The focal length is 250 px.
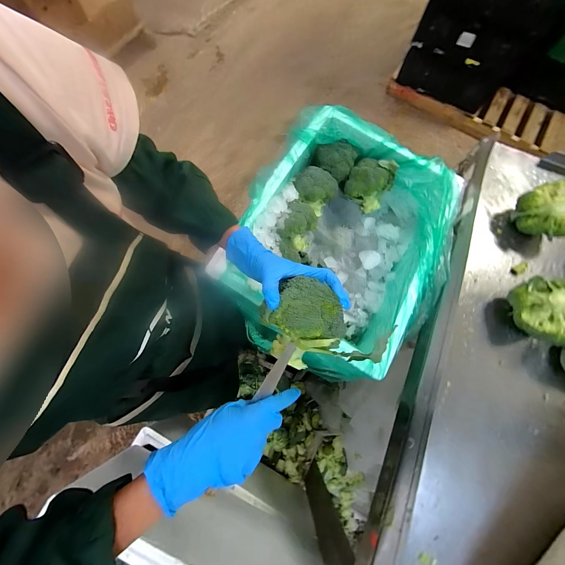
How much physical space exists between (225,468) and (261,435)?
45 mm

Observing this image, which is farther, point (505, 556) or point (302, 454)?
point (302, 454)

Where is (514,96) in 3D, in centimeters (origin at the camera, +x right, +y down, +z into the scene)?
(121.7, -97.5, 129.5)

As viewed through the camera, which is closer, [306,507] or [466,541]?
[466,541]

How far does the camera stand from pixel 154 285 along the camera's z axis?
298 mm

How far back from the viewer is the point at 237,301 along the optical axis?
566mm

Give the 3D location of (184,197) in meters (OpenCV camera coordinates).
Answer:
(-0.139, -0.122, 0.352)

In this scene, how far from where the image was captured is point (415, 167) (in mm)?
608

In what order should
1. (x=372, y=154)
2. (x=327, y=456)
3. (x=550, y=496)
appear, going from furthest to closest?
(x=327, y=456) → (x=372, y=154) → (x=550, y=496)

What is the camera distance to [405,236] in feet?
2.161

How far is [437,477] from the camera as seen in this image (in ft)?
1.463

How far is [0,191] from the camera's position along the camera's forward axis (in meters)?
0.158

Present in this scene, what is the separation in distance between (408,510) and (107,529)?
1.337 feet

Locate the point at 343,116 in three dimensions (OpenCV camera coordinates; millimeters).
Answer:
(154, -422, 626)

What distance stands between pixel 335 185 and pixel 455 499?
665 mm

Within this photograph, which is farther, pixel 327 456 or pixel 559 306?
pixel 327 456

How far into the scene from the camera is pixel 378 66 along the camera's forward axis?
1.617 m

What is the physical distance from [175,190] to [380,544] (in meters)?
0.615

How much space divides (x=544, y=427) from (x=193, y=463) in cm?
61.2

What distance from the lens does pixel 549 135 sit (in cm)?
122.7

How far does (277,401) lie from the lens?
30.8cm

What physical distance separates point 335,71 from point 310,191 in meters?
1.676

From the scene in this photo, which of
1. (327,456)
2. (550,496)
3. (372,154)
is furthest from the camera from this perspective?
(327,456)
